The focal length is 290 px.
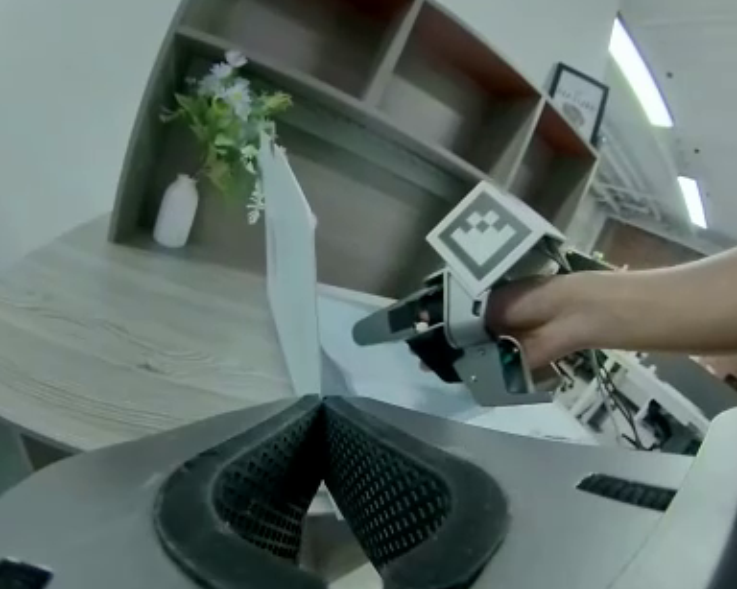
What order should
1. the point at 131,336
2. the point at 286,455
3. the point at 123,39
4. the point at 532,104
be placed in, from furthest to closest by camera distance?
the point at 532,104 > the point at 123,39 > the point at 131,336 > the point at 286,455

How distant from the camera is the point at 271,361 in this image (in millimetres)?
326

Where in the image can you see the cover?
(292, 267)

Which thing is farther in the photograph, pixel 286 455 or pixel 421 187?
pixel 421 187

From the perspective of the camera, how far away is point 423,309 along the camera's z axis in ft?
0.825

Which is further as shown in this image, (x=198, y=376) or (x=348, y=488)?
(x=198, y=376)

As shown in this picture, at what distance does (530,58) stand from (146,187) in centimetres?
89.2

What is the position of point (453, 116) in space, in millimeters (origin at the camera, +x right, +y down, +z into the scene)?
(196, -374, 553)

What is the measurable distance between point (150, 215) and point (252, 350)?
0.345m

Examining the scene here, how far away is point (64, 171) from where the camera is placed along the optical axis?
0.334 metres

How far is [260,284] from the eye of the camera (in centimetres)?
47.6

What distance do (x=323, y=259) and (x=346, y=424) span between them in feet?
1.764

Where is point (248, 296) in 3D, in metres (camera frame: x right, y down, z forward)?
(-0.185, 0.006, 0.426)

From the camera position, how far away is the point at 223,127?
12.63 inches

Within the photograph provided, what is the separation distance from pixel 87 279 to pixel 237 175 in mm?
244

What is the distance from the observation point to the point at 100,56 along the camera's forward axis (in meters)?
0.269

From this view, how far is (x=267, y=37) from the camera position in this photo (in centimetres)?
36.4

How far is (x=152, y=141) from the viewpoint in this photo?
0.329m
